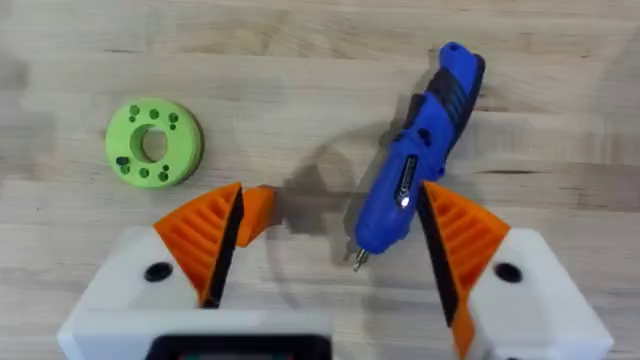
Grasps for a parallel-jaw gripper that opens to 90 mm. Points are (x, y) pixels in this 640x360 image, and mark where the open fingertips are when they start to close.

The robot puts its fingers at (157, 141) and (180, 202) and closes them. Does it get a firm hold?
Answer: Yes

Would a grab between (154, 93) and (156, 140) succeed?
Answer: Yes

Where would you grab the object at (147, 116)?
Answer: [[158, 142], [163, 90]]

